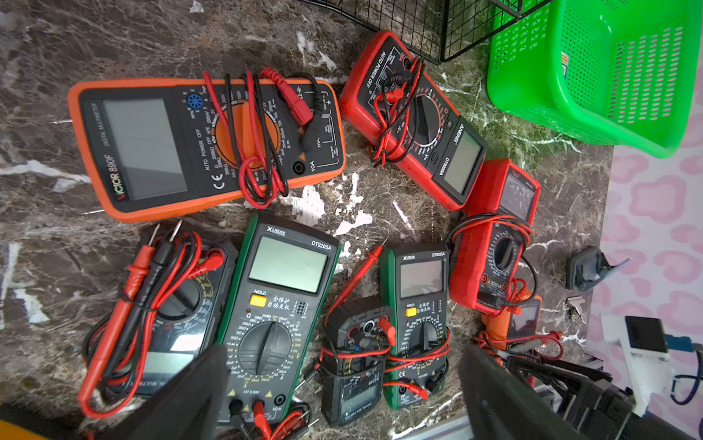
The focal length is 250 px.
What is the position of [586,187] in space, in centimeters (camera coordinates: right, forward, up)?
(46.6, 46.9, 5.8)

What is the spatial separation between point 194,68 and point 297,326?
0.22m

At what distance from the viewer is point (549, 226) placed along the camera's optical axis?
1.400 ft

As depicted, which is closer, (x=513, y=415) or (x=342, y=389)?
(x=513, y=415)

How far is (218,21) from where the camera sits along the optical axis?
19.9 centimetres

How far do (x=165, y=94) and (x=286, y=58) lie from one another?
11.1cm

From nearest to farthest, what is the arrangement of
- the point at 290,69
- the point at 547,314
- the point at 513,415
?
the point at 513,415 < the point at 290,69 < the point at 547,314

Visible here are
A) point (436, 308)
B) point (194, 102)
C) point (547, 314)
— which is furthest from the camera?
point (547, 314)

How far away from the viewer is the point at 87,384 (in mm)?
145

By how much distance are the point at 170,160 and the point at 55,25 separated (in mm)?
116

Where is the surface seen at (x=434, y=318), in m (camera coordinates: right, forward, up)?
(0.106, 0.285, -0.107)

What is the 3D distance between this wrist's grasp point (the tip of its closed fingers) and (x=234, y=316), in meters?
0.14

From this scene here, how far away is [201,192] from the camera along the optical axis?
0.17 metres

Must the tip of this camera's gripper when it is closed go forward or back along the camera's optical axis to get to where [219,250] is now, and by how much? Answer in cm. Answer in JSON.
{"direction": "forward", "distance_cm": 9.2}

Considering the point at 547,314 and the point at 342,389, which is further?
the point at 547,314

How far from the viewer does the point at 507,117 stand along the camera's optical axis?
356mm

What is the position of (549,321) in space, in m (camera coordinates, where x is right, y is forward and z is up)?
(0.382, 0.454, -0.176)

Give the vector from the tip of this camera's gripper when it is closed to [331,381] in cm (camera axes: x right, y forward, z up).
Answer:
(-1.1, 13.2, -8.9)

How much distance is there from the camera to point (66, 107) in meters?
0.17

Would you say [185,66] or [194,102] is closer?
[194,102]

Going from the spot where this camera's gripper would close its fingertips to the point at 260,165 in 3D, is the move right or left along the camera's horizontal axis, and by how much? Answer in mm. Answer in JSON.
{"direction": "left", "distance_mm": 61}

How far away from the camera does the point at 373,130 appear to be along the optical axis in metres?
0.23

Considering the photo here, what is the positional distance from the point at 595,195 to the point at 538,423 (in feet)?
2.05

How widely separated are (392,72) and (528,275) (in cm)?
39.0

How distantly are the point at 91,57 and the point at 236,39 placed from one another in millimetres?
99

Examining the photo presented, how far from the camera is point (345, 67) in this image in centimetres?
24.7

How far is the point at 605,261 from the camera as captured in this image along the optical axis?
0.48m
